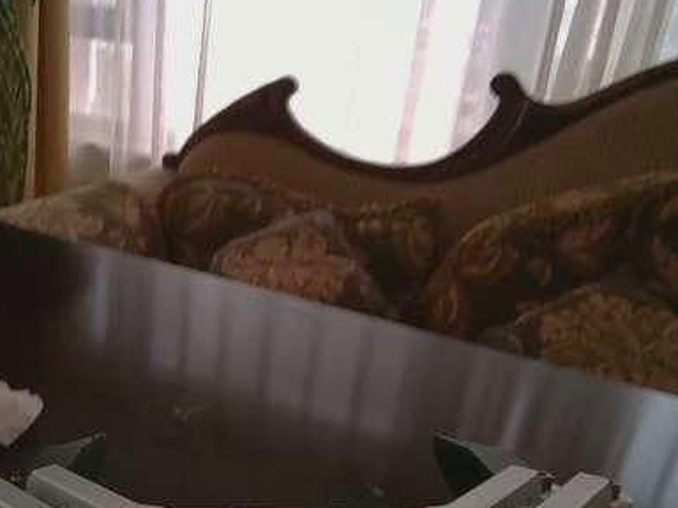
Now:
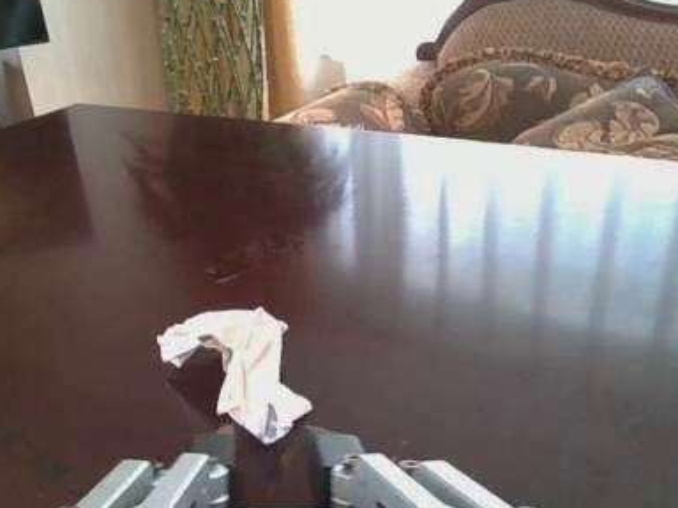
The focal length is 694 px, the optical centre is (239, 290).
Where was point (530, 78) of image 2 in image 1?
[242, 198]
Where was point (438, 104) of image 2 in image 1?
[171, 208]
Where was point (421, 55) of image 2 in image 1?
[165, 163]
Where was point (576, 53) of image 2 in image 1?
[279, 183]
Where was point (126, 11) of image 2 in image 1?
out of view
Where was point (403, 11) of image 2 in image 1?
[162, 120]
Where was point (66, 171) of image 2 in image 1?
out of view
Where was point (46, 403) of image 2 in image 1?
out of view
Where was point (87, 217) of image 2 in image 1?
out of view
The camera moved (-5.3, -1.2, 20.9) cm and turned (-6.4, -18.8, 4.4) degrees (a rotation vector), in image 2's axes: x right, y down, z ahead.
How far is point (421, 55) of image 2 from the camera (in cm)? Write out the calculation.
Match in image 1: (165, 163)
Lens distortion: small
With the camera's turn undone = (165, 163) rotated by (6.4, 18.8, -4.4) degrees = (383, 75)
Disparity in x = 383 - 421 = -38 px
Pixels from centre = 383 - 239 = 144 px
Depth = (focal length * move right - pixels from centre * move ahead) / disparity = (694 * (-5.3) - 144 * 20.9) / (-38) = (-3678.2 - 3009.6) / (-38) = -6687.8 / (-38) = 176.0 cm
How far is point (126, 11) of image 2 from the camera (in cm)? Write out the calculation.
Match in image 1: out of view, so can't triangulate
Depth ≈ 271.4 cm
